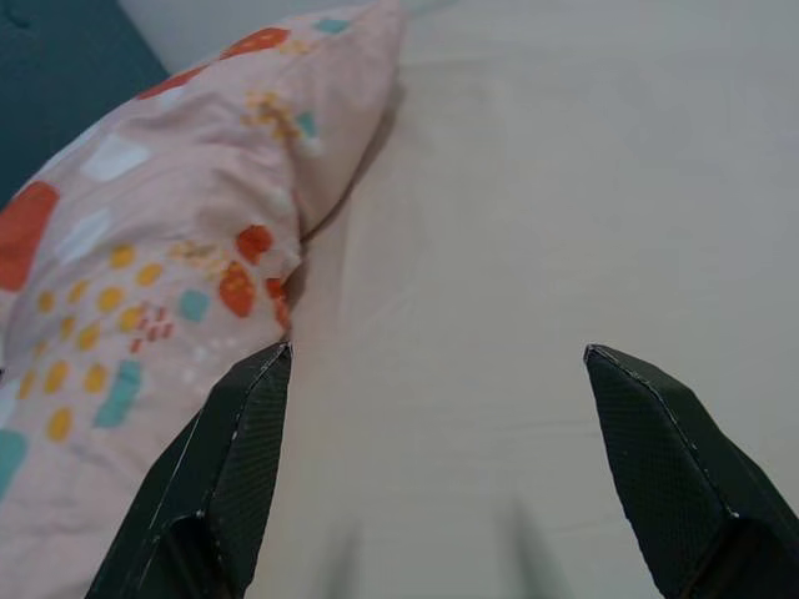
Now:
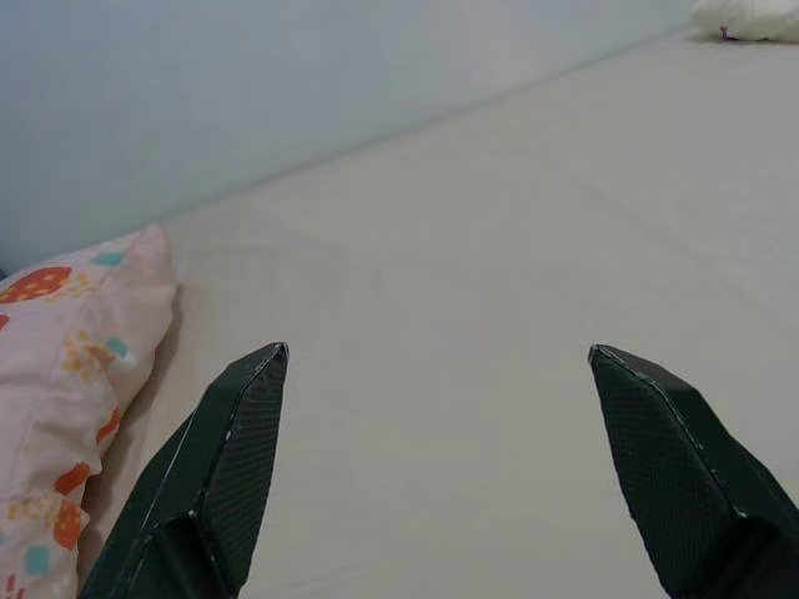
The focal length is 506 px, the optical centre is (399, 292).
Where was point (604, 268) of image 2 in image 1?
out of view
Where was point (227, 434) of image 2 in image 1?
on the gripper
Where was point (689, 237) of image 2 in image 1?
out of view
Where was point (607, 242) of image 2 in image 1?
out of view
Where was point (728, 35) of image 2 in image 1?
out of view
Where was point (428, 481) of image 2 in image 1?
[755, 294]
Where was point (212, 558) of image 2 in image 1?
on the gripper
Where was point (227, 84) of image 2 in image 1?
out of view
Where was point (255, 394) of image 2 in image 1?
on the gripper
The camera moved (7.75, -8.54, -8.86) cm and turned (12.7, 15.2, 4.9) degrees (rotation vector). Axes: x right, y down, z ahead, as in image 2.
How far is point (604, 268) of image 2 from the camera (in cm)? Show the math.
Match in image 1: out of view, so can't triangulate
Estimated depth ≈ 49.0 cm
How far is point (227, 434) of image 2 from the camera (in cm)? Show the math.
Match in image 1: it moves with the camera, so can't triangulate
Estimated depth ≈ 7.7 cm
